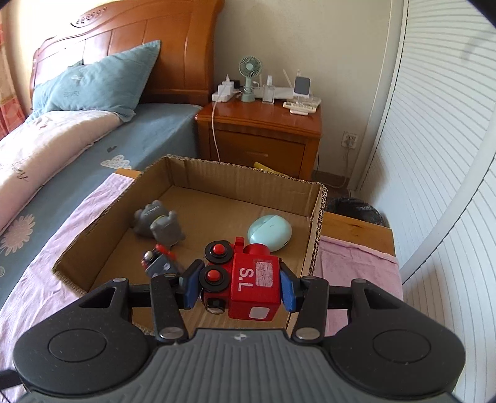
The true width of the grey toy at (166, 228) is 3.4 centimeters.
A straight line from the box at (217, 199) to the grey toy at (166, 228) would be 12.0 centimeters long.
The z-distance from the camera to the pink cloth at (341, 262) is 29.3 centimeters.
In this image, the depth of the box is roughly 36.4 centimeters.
